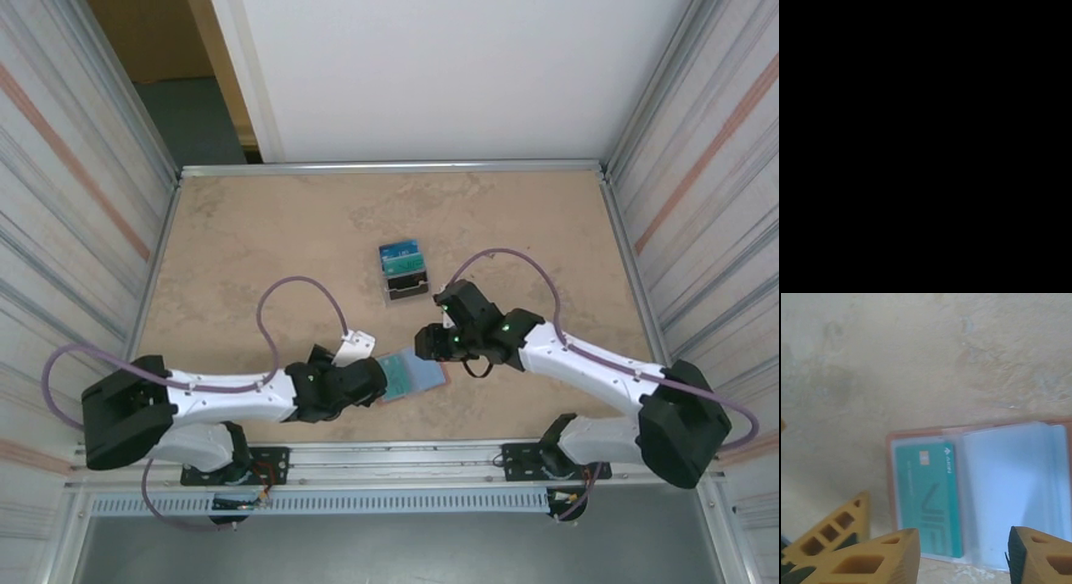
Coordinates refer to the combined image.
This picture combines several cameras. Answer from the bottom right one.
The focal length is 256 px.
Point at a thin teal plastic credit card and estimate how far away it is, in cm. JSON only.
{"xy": [930, 500], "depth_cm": 19.5}
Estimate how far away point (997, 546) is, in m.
0.177
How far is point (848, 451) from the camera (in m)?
0.253
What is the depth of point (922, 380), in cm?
20.5
